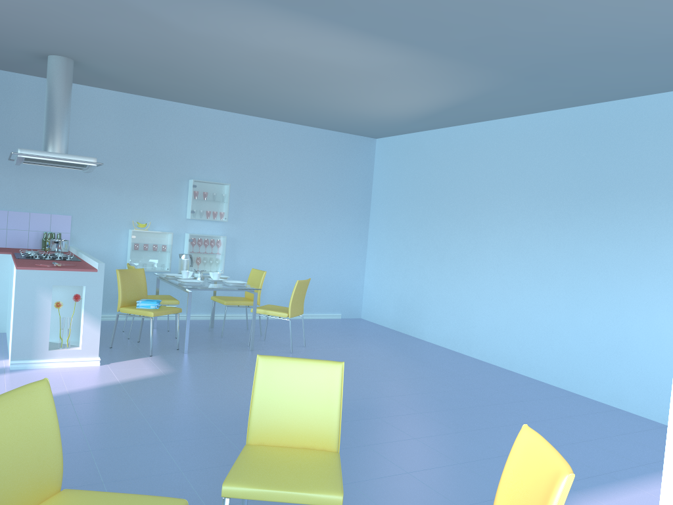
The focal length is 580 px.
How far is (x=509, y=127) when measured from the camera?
5.96 meters

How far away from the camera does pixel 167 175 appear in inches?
262

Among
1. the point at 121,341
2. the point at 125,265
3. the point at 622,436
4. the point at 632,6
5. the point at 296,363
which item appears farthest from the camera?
the point at 125,265

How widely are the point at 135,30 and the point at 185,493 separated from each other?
317 cm

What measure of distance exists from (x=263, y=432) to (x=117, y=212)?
15.8ft

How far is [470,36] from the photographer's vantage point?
3.70 metres

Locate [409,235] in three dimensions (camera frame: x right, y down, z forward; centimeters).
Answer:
(90, -21, 722)

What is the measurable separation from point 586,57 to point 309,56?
76.9 inches

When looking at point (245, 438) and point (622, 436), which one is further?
point (622, 436)

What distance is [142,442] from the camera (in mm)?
3100

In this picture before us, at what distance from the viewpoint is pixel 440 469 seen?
10.1 ft

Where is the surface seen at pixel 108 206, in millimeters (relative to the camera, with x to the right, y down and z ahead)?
(-2483, -505, 6354)

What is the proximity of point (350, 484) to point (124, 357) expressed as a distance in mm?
2779

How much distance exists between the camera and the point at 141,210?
6534mm

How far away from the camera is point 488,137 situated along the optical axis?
6.18 meters

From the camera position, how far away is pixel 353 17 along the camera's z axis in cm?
353

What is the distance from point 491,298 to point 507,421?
205 centimetres

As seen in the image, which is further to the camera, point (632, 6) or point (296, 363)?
point (632, 6)

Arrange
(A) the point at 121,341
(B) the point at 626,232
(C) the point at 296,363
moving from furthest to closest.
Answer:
(A) the point at 121,341, (B) the point at 626,232, (C) the point at 296,363

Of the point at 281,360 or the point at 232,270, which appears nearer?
the point at 281,360

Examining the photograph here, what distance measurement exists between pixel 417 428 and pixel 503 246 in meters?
2.65

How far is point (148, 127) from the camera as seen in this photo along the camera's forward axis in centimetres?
650

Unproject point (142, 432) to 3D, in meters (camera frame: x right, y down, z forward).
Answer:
(-1.08, 1.00, 3.24)
